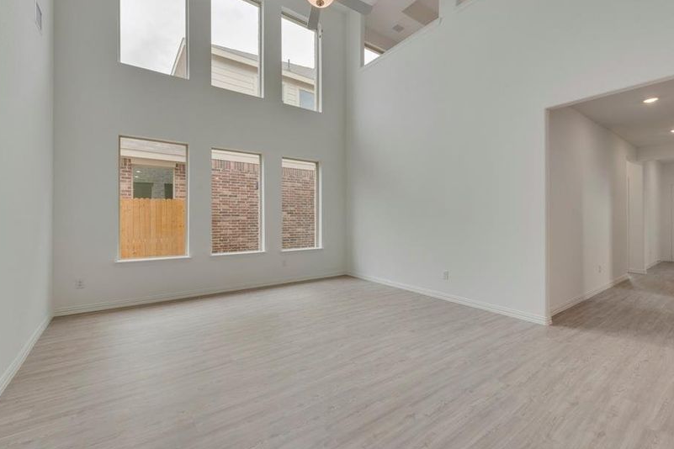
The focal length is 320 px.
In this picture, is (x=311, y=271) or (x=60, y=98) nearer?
(x=60, y=98)

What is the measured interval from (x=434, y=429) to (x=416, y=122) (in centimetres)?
428

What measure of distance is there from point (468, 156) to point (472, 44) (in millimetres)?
1488

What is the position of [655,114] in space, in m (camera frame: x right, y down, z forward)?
(4.38, -1.52, 4.31)

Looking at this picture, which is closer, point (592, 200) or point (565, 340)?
point (565, 340)

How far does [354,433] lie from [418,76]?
4.84 metres

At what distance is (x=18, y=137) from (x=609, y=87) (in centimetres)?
517

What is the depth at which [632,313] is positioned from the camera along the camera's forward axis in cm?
386

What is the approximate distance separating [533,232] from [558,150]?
118 centimetres

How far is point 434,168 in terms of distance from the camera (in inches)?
186

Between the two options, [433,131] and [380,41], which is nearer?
[433,131]

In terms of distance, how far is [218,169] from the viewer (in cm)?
509

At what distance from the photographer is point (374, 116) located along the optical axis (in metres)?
5.80

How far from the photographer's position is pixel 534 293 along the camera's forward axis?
3590mm

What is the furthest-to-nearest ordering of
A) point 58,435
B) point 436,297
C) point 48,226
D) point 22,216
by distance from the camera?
point 436,297, point 48,226, point 22,216, point 58,435

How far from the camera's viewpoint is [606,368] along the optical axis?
2.51 meters

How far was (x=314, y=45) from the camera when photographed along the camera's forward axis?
239 inches

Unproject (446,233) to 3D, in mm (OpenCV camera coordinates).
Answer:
(1577, 123, 4563)

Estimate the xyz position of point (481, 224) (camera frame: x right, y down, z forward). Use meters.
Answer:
(1.88, 0.00, 4.12)

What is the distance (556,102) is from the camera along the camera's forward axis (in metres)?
3.34

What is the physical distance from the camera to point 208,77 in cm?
485

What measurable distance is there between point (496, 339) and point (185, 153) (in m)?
4.73

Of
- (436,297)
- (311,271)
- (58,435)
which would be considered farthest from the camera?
(311,271)
